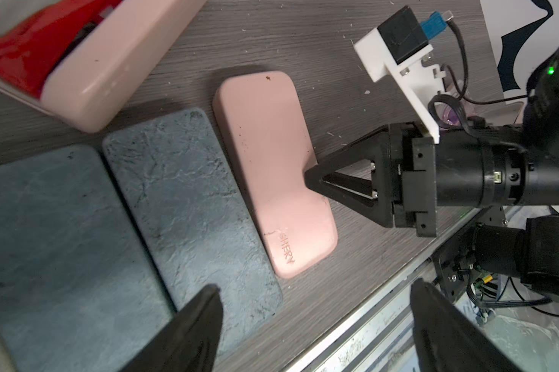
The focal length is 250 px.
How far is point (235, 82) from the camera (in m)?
0.20
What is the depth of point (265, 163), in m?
0.21
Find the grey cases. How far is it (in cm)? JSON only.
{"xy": [195, 204], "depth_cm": 17.4}
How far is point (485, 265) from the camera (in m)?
0.36
